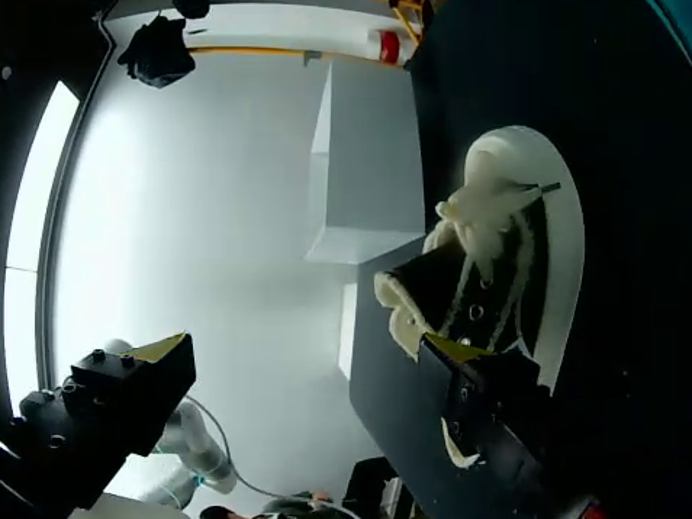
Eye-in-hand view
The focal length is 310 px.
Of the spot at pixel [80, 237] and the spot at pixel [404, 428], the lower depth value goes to the spot at pixel [404, 428].
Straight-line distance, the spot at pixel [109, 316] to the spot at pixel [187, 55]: 1.5 metres.
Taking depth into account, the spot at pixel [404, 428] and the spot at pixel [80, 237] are 2.0 metres apart.
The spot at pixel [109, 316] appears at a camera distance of 1.3 metres.
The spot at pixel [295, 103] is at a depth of 1.7 metres.
